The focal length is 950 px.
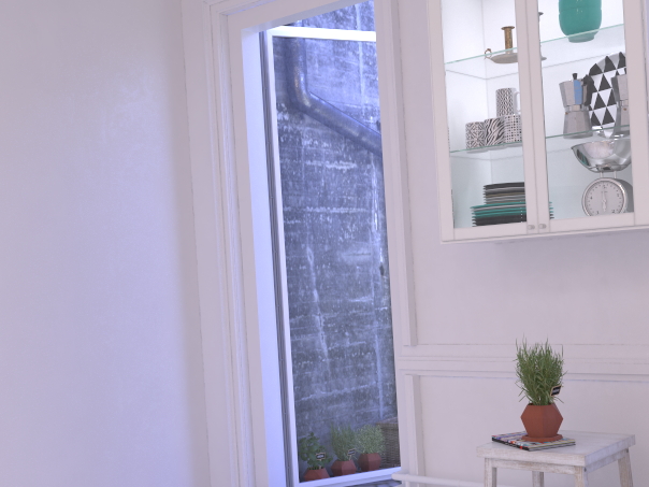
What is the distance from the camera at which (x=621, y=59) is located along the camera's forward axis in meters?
3.04

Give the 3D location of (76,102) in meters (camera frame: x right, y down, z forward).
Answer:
(-1.15, -0.65, 4.49)

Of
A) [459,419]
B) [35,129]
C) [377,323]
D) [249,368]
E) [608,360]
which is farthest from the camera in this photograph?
[377,323]

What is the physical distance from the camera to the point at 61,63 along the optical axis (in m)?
4.44

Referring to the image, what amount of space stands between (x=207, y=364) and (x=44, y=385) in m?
0.94

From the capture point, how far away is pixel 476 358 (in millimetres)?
3844

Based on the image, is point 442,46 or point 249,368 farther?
point 249,368

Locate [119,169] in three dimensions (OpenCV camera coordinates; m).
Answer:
(-0.98, -0.35, 4.64)

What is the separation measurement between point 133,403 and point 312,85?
1.87 metres

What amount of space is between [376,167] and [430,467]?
1798mm

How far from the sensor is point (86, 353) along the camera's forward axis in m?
4.42

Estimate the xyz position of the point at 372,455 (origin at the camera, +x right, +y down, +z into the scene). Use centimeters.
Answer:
(26, 114, 507)

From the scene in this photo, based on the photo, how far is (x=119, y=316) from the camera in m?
4.58

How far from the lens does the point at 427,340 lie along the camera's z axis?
13.2ft

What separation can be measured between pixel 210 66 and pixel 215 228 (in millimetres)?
810

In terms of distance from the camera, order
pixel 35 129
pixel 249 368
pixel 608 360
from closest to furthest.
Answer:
pixel 608 360, pixel 35 129, pixel 249 368

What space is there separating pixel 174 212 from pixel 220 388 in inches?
36.6

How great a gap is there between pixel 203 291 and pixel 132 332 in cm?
47

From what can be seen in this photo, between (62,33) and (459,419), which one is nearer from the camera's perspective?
(459,419)

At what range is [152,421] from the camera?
468cm

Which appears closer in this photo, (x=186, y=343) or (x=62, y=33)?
(x=62, y=33)

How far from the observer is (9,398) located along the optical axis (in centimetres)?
411

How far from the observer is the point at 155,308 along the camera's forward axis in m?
4.74
